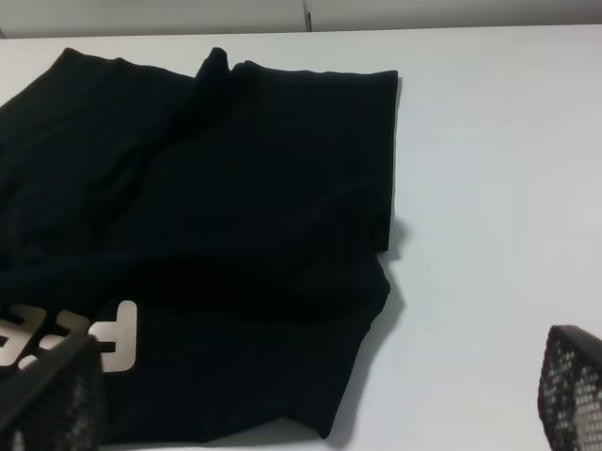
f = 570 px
Query: Please report the distance between the lens and the surface at (394,141). (Unit: inches) Digits only.
Result: 21.5
Query: From the camera's viewpoint, is the surface at (517,300) closer in than the surface at (511,78)? (Y/N)
Result: Y.
Query: Would you say the surface at (412,157) or the surface at (400,267) is farther from the camera?
Result: surface at (412,157)
Query: Please tell me the depth of the surface at (435,81) as seen from the camera. (Unit: inches) Digits only.
Result: 23.5
Query: 16 inches: is the surface at (229,76) farther than that from the camera? (Y/N)
Result: Y.
Query: Give an estimate of the distance between the surface at (394,141) and the surface at (412,157). (Unit: inches) Digits only.
Result: 1.1
Query: how far apart the surface at (229,76) and the surface at (435,81)
(Unit: inches) Digits only.
Result: 8.3
Query: What's the distance between the surface at (517,300) and the surface at (511,78)? (Unit: inches) Digits only.
Result: 10.6
